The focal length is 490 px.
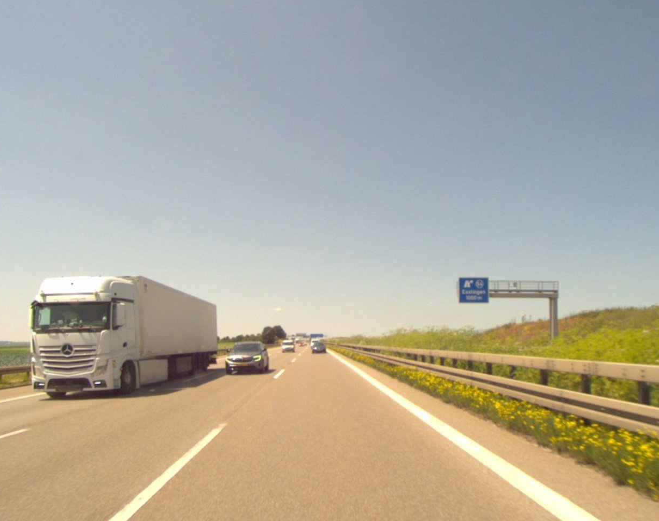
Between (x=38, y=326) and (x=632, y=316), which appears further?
(x=632, y=316)

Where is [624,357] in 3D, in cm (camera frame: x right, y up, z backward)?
(400, -133, -666)

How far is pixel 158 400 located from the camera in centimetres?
1409

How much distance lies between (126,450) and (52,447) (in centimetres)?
145

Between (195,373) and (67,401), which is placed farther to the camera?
(195,373)

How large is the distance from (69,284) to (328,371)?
45.6 feet

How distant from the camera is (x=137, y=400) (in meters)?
14.1

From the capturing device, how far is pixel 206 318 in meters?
26.9

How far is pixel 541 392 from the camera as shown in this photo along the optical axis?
8.20m

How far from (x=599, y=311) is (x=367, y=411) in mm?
67232

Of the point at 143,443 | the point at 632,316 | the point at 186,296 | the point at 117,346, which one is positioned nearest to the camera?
the point at 143,443

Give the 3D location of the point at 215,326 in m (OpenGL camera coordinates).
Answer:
(-6.98, -4.04, -29.41)

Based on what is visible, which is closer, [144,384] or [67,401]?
[67,401]

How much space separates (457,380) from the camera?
468 inches

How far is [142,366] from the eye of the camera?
17493 millimetres

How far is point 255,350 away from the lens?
25.3 m

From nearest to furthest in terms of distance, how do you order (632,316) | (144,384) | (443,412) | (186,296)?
(443,412) < (144,384) < (186,296) < (632,316)

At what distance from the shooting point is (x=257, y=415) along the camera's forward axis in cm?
1067

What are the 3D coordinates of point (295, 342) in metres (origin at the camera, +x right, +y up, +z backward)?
(-5.22, -12.51, -72.49)

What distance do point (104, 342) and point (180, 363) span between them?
7.49 meters

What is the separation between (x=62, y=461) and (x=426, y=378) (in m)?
9.72

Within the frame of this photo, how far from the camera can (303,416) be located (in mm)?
10266

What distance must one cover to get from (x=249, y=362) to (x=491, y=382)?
589 inches
